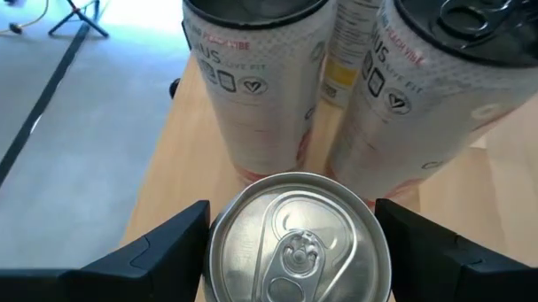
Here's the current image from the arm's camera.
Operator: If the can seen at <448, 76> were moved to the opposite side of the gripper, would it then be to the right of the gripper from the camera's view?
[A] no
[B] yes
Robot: [A]
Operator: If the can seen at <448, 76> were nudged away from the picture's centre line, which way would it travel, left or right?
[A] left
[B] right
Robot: [B]
